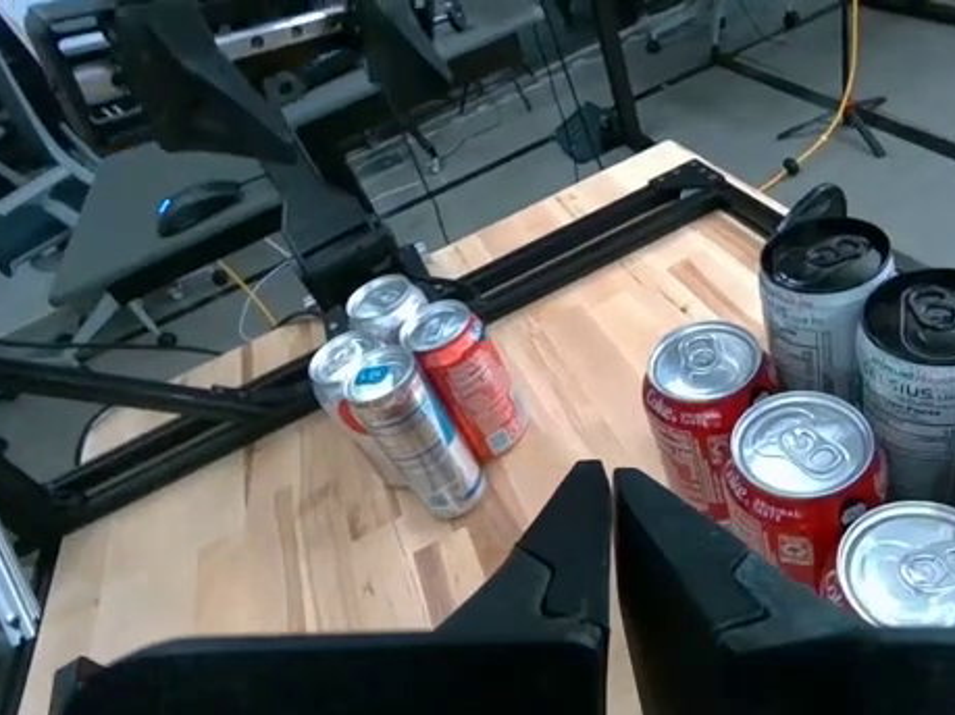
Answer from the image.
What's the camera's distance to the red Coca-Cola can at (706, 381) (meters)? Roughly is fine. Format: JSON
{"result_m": 0.31}

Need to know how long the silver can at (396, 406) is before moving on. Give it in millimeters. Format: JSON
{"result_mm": 138}

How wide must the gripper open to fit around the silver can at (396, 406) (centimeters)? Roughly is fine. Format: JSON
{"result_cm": 5}

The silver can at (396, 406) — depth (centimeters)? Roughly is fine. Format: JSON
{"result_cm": 44}

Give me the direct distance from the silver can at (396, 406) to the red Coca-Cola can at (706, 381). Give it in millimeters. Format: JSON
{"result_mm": 219}

